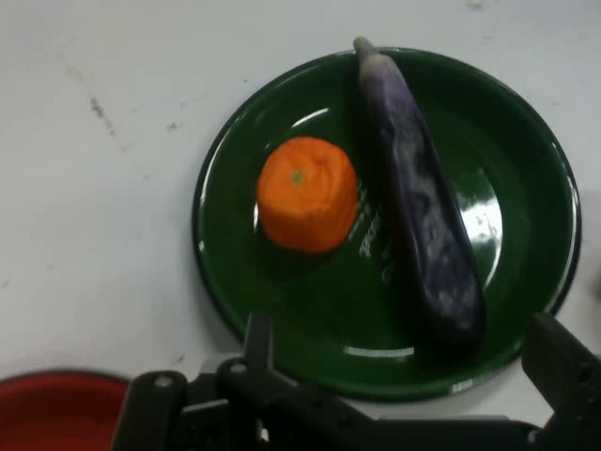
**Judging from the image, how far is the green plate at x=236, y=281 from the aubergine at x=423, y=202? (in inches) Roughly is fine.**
5 inches

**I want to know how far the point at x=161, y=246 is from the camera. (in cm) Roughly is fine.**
38 centimetres

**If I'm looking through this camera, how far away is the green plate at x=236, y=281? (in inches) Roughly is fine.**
14 inches

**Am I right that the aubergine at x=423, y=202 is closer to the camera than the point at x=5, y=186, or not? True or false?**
True

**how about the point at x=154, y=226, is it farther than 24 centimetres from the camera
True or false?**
True

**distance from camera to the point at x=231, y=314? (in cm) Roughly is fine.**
32 centimetres

